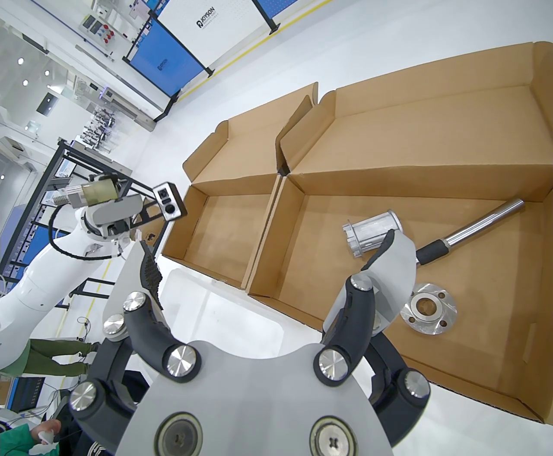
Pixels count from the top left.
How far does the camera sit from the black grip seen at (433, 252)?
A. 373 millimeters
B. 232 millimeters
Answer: B
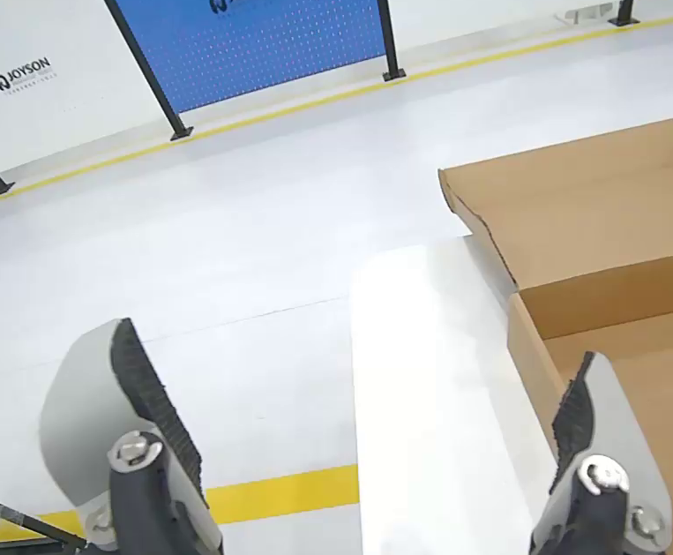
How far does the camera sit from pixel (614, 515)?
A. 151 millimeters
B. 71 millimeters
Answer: B
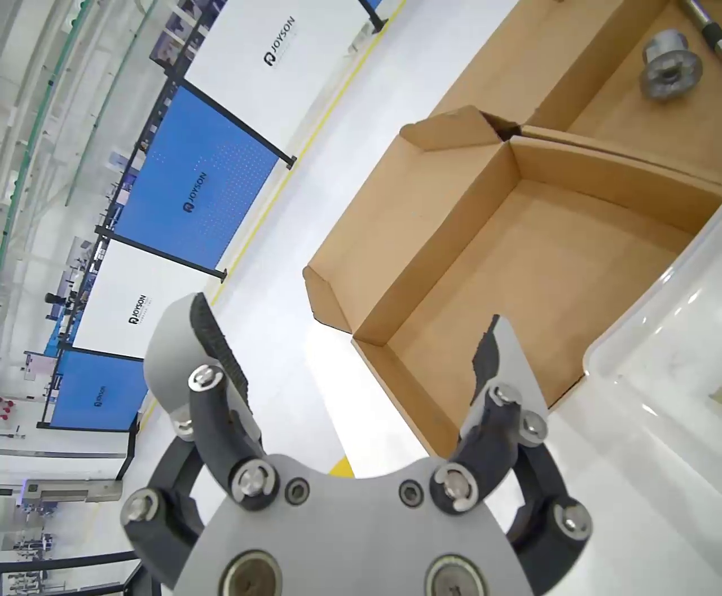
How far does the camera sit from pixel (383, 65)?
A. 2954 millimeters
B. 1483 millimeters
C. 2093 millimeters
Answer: C
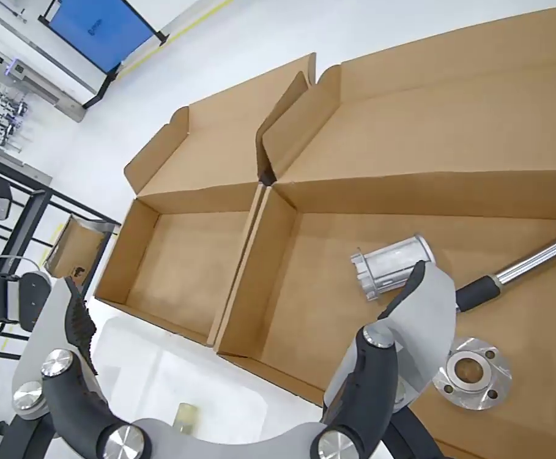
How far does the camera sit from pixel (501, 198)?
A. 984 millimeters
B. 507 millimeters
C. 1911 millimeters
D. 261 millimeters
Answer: D
